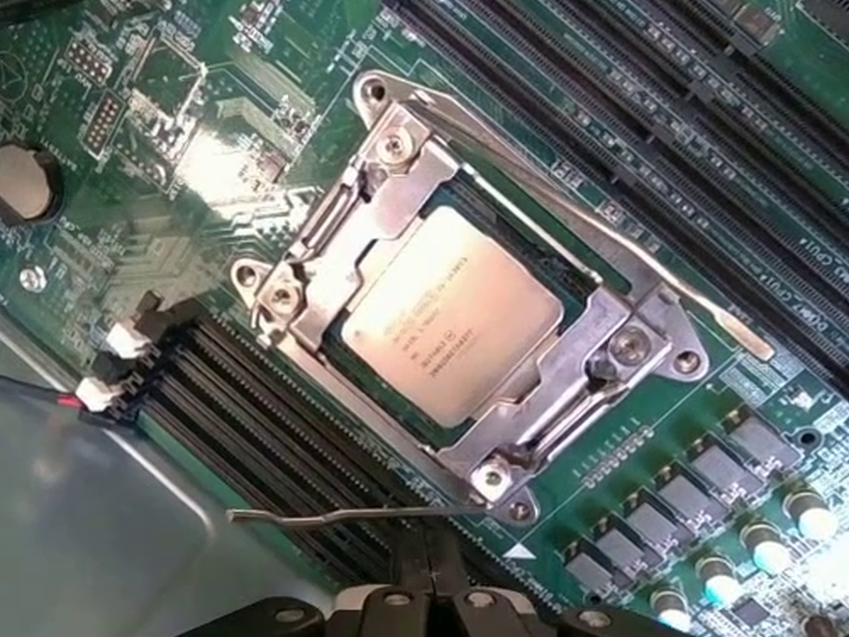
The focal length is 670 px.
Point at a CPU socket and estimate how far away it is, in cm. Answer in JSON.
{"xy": [443, 302], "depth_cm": 15.7}
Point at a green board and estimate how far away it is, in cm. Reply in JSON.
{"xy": [194, 112], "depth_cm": 16.9}
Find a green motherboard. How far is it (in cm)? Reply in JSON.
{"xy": [705, 104], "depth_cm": 13.4}
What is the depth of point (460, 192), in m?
0.152
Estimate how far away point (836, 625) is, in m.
0.164
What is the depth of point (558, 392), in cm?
15.7
